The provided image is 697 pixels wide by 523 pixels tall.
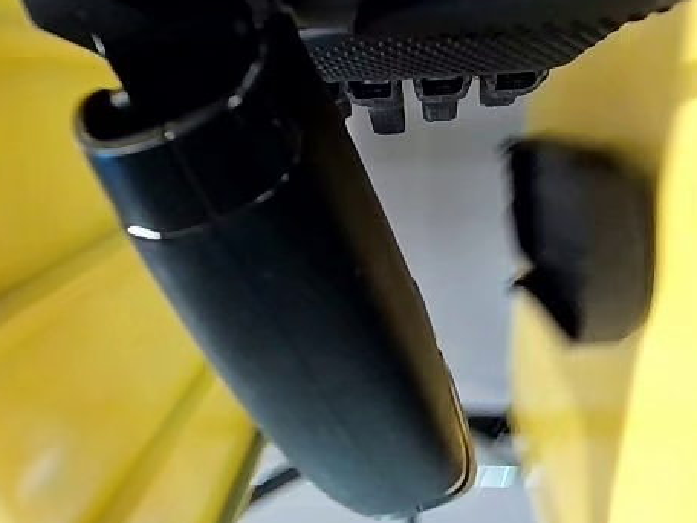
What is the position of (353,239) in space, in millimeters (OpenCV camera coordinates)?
(1, -3, 70)

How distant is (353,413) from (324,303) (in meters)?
0.023

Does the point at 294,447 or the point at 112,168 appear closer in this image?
the point at 112,168

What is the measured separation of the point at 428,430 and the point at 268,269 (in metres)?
0.045

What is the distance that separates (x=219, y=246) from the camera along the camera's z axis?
65 mm

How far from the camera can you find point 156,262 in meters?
0.071

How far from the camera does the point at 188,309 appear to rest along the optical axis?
0.245 feet

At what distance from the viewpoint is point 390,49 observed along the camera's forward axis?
0.232ft

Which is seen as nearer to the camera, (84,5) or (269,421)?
(84,5)

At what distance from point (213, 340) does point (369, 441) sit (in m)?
0.034

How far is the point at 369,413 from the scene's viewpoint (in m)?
0.082

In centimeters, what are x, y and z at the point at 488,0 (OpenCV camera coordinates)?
(1.9, -3.5, 5.9)

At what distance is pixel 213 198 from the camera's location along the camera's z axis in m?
0.061

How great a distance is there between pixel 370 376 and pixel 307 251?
26mm

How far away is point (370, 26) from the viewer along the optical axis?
0.064 metres

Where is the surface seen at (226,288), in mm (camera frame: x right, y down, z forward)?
(-17, 4, 69)

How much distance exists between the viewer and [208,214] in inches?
2.46

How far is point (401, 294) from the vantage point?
0.077 meters

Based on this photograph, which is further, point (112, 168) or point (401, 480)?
point (401, 480)

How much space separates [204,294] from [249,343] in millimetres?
10

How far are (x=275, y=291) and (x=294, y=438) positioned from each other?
3.2 centimetres
